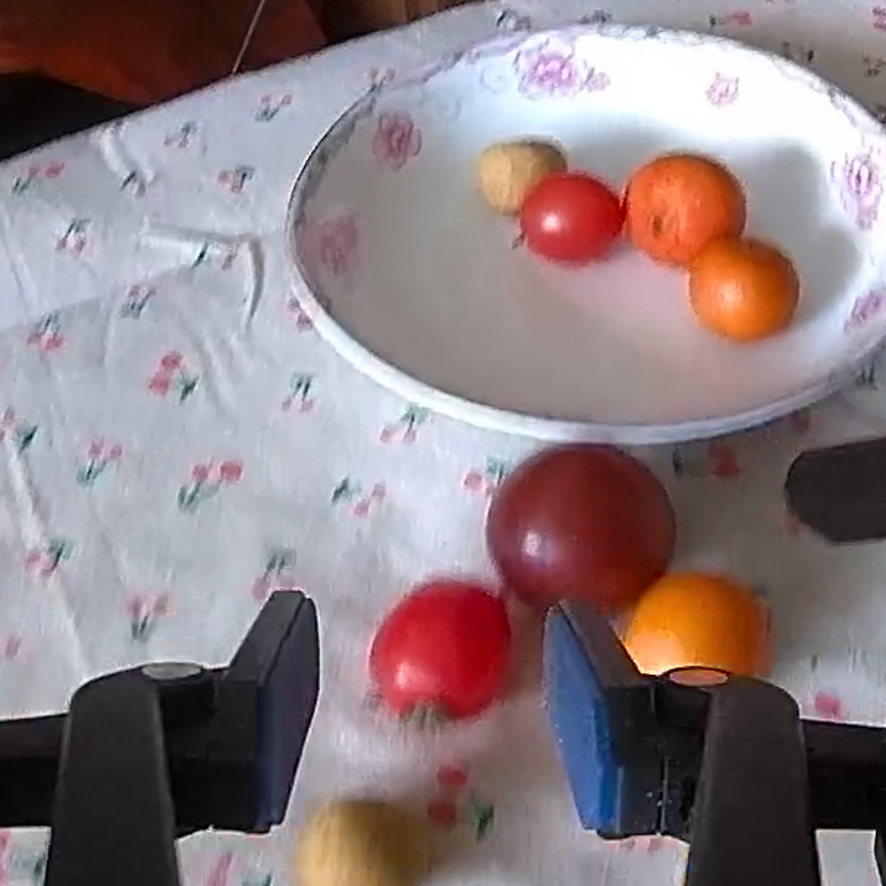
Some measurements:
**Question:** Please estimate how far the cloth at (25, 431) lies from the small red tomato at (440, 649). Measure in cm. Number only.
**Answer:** 15

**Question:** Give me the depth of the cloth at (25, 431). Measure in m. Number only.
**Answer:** 0.30

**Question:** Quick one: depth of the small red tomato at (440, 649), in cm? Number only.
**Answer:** 22

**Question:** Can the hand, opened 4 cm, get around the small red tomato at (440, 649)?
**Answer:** yes

